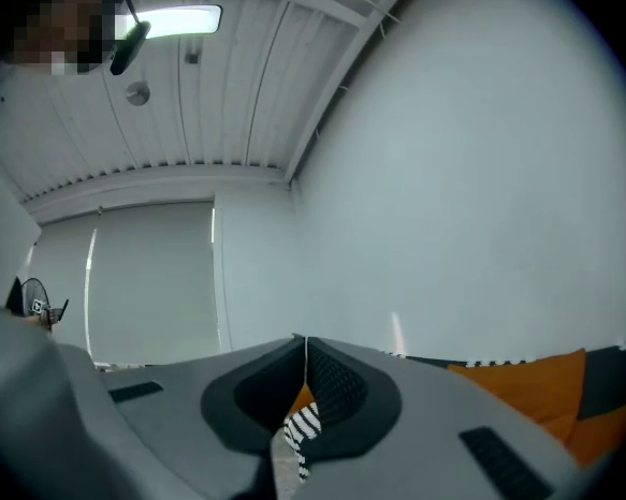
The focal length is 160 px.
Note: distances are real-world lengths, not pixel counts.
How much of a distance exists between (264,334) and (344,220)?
1.224 meters

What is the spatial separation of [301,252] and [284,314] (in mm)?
698

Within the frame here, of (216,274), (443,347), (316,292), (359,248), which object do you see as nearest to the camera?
(443,347)

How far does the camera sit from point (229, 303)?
4.358 feet

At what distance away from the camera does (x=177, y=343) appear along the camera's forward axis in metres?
1.099

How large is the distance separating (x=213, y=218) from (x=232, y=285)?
831 millimetres

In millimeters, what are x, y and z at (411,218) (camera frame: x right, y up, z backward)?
(507, 164, -762)

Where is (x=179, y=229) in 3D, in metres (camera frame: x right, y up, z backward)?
(-1.438, 0.238, -1.446)

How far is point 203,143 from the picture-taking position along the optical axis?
1333 millimetres

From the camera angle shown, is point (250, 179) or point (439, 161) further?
point (250, 179)

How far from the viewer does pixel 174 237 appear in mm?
1393

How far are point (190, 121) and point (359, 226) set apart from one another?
1.805 meters

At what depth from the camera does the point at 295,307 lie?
5.136 ft

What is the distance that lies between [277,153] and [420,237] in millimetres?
1790

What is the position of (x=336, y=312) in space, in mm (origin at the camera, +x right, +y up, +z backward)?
(205, -536, -1326)

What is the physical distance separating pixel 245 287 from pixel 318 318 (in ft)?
2.588

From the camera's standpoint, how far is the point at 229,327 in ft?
4.107

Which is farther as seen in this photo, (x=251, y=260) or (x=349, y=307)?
(x=251, y=260)

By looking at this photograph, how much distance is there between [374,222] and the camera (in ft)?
3.241

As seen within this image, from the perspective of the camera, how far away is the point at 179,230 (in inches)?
56.78

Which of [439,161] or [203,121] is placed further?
[203,121]

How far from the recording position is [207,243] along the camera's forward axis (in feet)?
5.033

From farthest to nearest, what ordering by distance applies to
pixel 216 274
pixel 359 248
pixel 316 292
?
1. pixel 316 292
2. pixel 216 274
3. pixel 359 248
